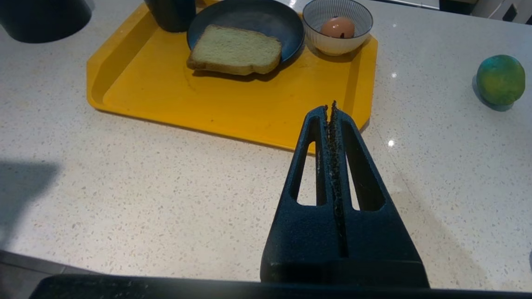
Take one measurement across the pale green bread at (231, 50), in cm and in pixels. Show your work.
Real span ≈ 13.5 cm
Endpoints: (195, 46), (280, 56)
Apparent span = √((280 - 195)² + (56 - 46)²) = 86 px
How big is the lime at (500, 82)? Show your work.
Real span ≈ 7.6 cm
Endpoints: (500, 55), (500, 105)
Apparent span = 105 - 55 = 50 px
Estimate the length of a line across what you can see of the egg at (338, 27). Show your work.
Real span ≈ 5.4 cm
Endpoints: (322, 27), (354, 27)
Apparent span = 354 - 322 = 32 px
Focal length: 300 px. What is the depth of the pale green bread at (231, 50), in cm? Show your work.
Distance = focal length × real span / apparent span = 300 × 13.5 / 86 = 47.1 cm
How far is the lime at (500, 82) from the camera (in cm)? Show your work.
Distance = focal length × real span / apparent span = 300 × 7.6 / 50 = 45.6 cm
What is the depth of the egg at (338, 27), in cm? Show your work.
Distance = focal length × real span / apparent span = 300 × 5.4 / 32 = 50.6 cm
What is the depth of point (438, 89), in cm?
48.1
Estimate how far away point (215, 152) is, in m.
0.397
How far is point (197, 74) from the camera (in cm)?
47.9
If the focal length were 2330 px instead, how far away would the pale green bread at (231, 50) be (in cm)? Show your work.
Distance = focal length × real span / apparent span = 2330 × 13.5 / 86 = 365.8 cm
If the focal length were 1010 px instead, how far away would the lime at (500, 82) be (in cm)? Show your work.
Distance = focal length × real span / apparent span = 1010 × 7.6 / 50 = 153.5 cm
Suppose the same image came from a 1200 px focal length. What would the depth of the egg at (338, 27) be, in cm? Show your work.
Distance = focal length × real span / apparent span = 1200 × 5.4 / 32 = 202.5 cm
